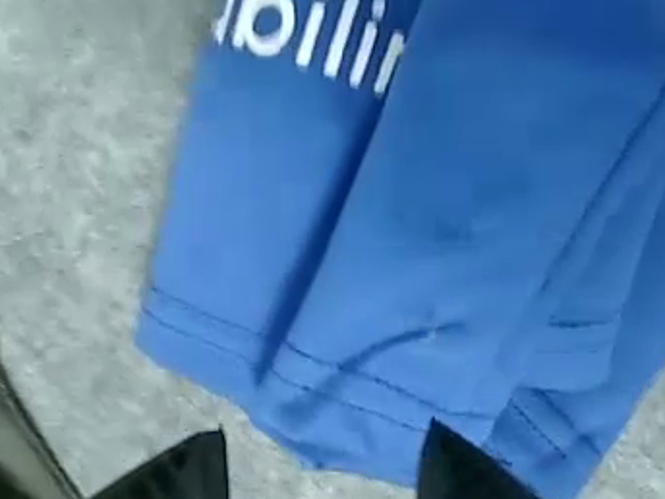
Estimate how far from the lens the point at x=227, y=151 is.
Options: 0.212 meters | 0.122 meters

0.212 meters

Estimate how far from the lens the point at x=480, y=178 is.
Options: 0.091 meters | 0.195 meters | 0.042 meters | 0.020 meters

0.195 meters

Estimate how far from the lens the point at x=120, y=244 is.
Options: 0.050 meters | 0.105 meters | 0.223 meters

0.223 meters

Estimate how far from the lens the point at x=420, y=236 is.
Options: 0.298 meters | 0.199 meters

0.199 meters

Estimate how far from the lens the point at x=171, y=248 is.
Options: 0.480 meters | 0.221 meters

0.221 meters

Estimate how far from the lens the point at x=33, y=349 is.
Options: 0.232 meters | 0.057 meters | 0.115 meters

0.232 meters

